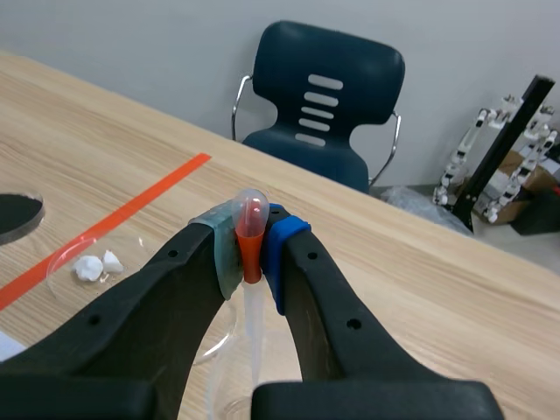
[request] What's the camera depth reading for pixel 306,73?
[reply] 106.1 cm
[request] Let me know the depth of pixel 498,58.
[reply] 135.9 cm
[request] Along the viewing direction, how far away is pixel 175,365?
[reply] 8.4 cm
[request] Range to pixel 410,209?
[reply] 167.6 cm
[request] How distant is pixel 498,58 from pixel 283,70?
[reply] 93.2 cm
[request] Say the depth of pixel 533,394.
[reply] 32.1 cm
